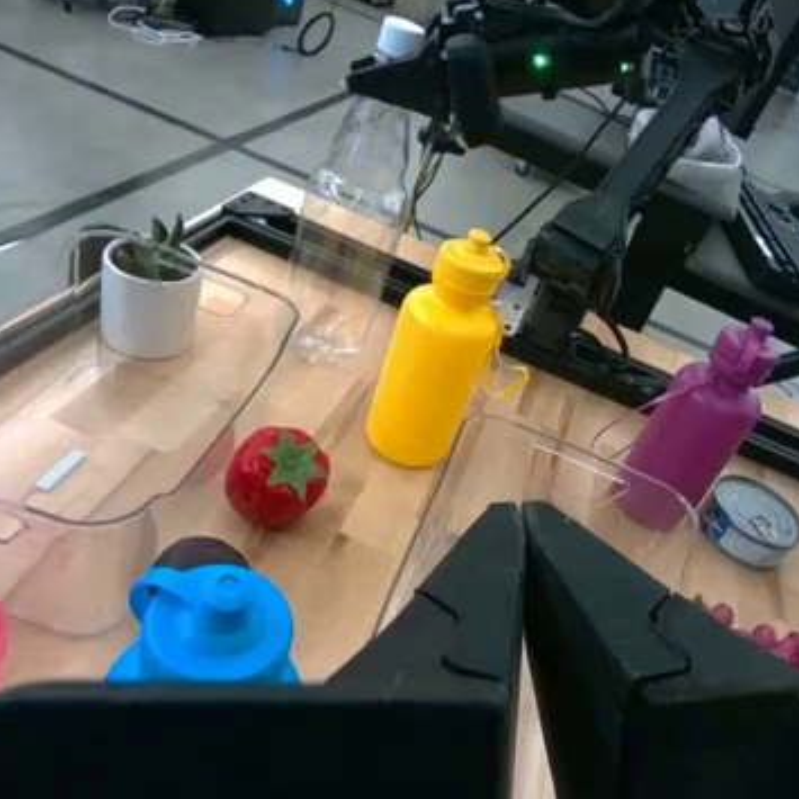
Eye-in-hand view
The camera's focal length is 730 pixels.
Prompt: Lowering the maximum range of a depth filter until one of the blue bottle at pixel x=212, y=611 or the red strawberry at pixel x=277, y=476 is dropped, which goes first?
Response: the red strawberry

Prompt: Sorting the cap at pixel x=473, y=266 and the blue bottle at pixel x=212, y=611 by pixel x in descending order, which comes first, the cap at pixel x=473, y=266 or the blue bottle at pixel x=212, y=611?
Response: the cap

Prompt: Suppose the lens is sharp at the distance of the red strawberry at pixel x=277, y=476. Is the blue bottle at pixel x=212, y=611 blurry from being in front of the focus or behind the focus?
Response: in front of the focus

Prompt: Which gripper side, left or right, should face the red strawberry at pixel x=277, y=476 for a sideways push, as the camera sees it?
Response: left

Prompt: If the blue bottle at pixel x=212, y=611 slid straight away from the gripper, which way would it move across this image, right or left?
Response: left

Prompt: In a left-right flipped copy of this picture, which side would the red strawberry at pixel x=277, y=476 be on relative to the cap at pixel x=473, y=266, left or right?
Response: right

